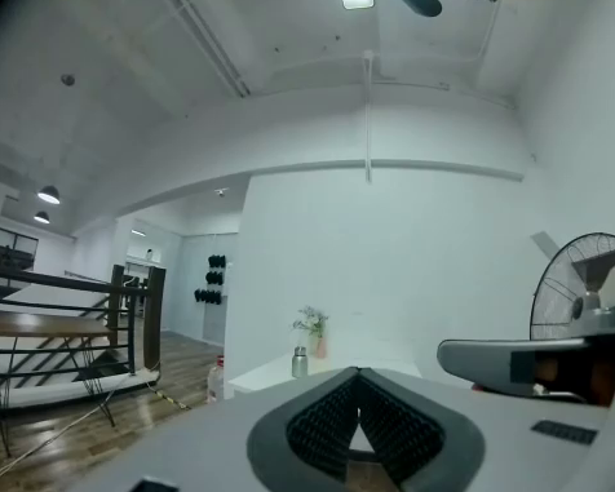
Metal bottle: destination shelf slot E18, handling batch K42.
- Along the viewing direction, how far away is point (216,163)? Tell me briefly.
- About 197.6 centimetres from the camera.
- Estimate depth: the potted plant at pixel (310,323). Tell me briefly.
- 105.4 centimetres, roughly.
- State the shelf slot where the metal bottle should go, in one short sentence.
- The metal bottle should go in shelf slot E18.
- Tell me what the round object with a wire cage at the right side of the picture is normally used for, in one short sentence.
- It is used to blow air and keep people cool.
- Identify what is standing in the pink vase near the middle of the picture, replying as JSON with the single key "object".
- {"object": "flowers"}
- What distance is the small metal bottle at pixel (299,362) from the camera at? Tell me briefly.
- That's 77.4 centimetres.
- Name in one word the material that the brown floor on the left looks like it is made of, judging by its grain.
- Wood
